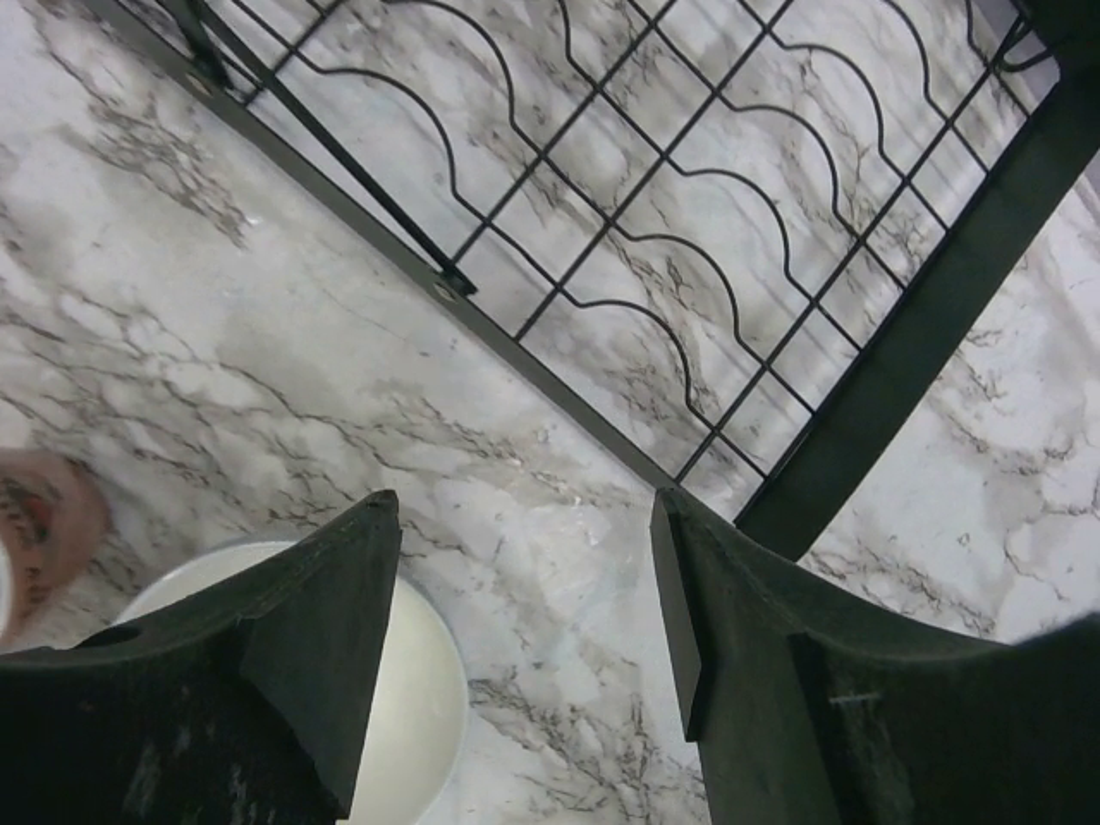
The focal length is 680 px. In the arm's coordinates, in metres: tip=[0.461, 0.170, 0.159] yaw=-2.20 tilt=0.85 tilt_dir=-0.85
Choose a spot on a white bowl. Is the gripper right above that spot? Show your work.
White bowl: at (418, 712)
Where the gripper would land: (464, 452)
Offset right in the picture ≈ -0.023 m
Offset up in the picture ≈ -0.090 m
Picture right, in the arm's axes = (cos(yaw), sin(yaw)) = (cos(-2.20), sin(-2.20)) = (-0.589, -0.808)
Picture up, in the arm's axes = (-sin(yaw), cos(yaw)) = (0.808, -0.589)
Move = offset right · picture right + offset up · picture up = -0.023 · (-0.589, -0.808) + (-0.090) · (0.808, -0.589) = (-0.059, 0.072) m
Target = tip + move = (0.461, 0.170) + (-0.059, 0.072) = (0.402, 0.242) m
Length of the move = √((-0.059)² + 0.072²) = 0.093 m
Lined up (within 0.02 m)? 0.093 ≥ 0.02, so no
